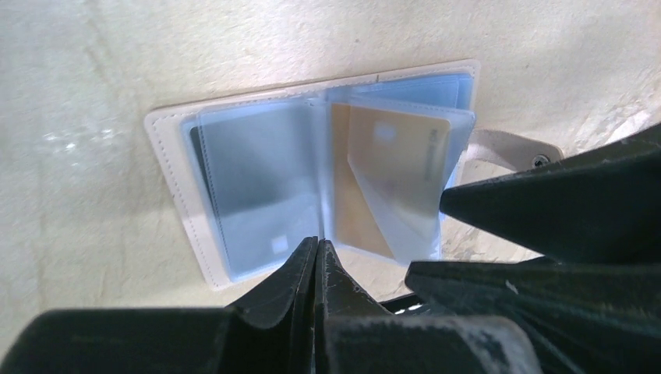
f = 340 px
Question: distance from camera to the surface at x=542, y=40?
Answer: 18.0 cm

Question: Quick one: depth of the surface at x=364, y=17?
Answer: 14.3 cm

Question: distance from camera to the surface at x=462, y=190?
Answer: 15.1 cm

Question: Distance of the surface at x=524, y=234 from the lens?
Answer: 14.8 cm

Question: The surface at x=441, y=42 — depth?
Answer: 16.1 cm

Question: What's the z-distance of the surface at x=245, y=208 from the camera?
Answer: 17.2 cm

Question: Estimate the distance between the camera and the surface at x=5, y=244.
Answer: 14.1 cm

